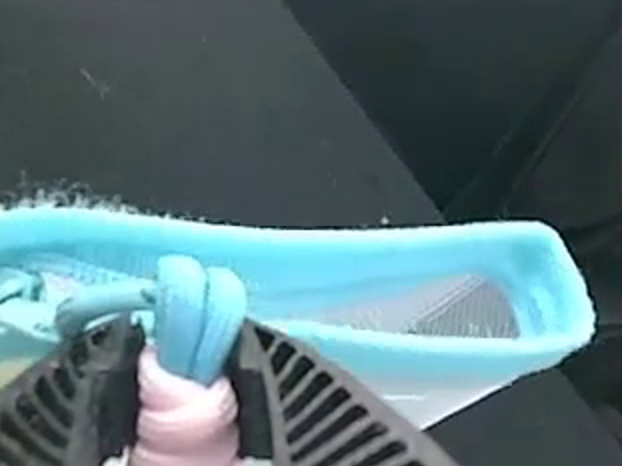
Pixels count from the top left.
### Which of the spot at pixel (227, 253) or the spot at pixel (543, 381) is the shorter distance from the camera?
the spot at pixel (227, 253)

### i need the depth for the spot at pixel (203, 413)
roughly 122 mm

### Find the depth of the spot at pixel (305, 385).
roughly 113 mm

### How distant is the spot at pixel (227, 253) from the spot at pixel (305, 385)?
roughly 57 mm

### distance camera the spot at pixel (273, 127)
roughly 515 mm

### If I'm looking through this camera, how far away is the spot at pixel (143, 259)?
roughly 162 mm

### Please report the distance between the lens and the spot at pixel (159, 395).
roughly 122 mm

